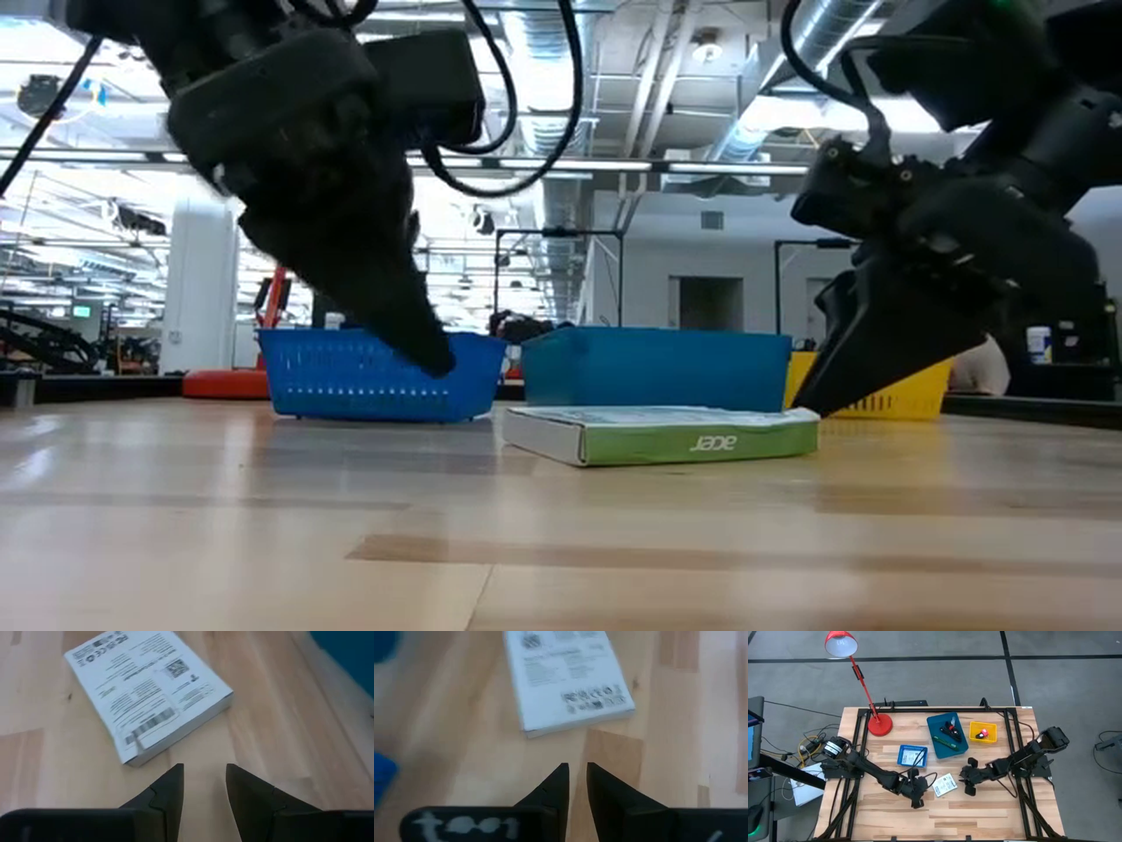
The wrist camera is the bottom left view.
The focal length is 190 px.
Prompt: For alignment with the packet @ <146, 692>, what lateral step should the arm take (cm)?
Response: 4.0 centimetres to the left

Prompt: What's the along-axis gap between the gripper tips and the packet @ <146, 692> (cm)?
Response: 4.1 centimetres

